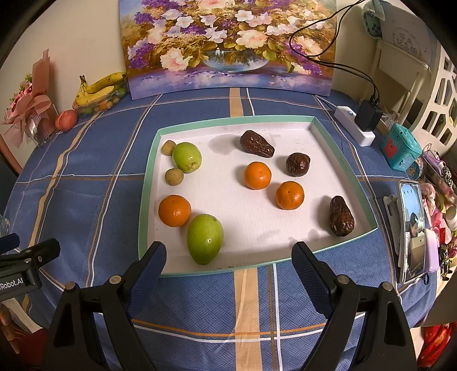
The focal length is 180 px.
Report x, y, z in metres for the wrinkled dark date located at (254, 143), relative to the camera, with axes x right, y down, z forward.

(0.038, -0.074, 0.240)

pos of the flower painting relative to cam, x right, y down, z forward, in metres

(-0.131, -0.361, 0.314)

